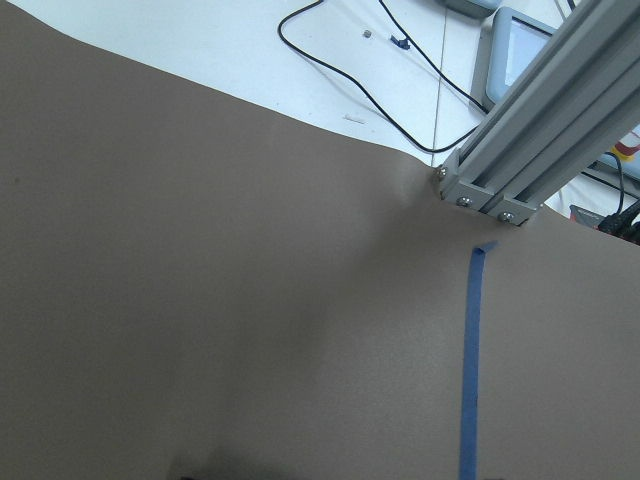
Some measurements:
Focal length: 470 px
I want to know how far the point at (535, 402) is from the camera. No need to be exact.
Depth: 278 mm.
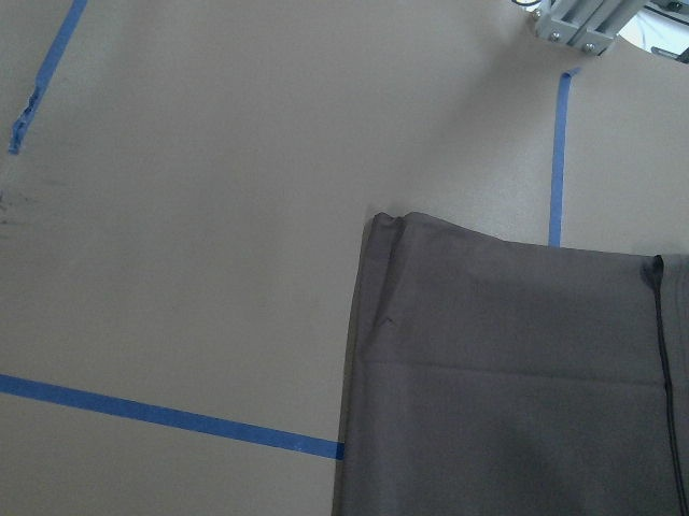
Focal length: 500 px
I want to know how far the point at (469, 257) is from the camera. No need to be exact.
Depth: 374 mm.
